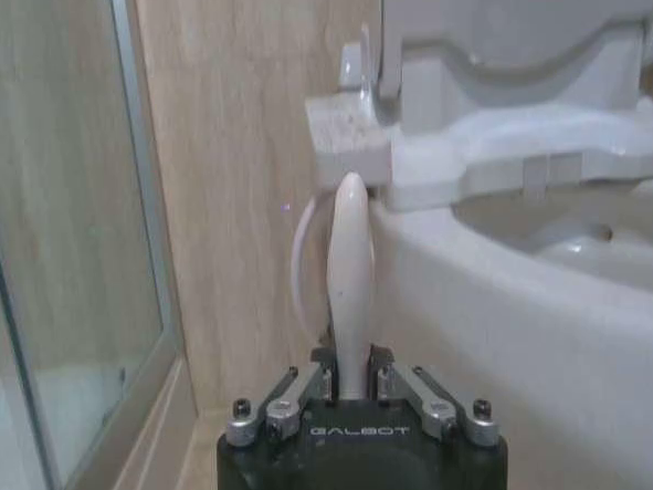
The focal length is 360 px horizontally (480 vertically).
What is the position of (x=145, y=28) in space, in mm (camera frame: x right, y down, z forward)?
(-328, -293, 654)

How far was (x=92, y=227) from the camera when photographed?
614 millimetres

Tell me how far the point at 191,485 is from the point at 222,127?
0.477m

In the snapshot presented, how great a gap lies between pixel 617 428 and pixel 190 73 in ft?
2.296

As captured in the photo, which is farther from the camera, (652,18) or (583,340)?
(652,18)

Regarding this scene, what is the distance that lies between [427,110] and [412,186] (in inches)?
3.53

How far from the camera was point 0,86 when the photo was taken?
0.449 metres

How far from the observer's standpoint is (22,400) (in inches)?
17.86

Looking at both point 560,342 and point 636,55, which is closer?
point 560,342

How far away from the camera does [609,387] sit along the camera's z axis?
0.622 feet

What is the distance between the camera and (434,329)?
0.294 m

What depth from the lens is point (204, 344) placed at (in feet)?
2.389

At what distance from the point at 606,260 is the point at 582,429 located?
11.08 inches

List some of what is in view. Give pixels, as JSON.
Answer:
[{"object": "toilet brush", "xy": [347, 274]}]

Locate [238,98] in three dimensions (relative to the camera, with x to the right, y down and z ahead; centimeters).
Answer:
(-16.8, -20.5, 67.9)

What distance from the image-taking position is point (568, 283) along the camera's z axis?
0.718 feet

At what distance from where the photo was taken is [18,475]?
0.435 metres
